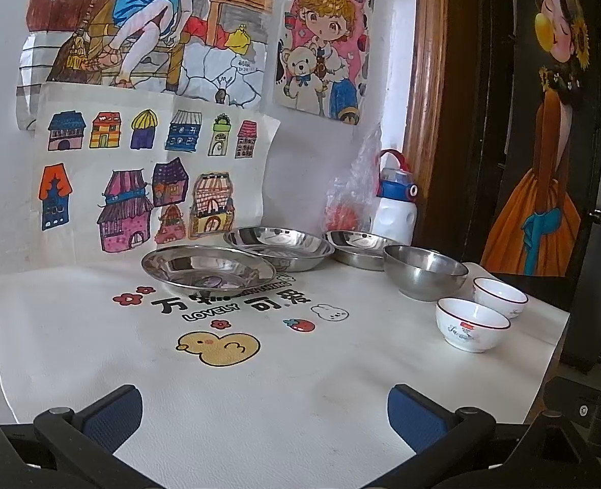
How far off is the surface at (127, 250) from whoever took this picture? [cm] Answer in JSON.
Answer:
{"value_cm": 49.5}
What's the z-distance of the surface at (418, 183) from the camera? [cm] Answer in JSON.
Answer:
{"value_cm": 82.1}
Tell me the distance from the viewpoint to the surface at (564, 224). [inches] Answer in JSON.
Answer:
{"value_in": 47.0}
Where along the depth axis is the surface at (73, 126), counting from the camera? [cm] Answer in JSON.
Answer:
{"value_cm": 39.2}
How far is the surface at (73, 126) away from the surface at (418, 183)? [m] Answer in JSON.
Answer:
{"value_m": 0.687}
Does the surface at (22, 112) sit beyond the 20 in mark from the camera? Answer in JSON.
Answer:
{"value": false}
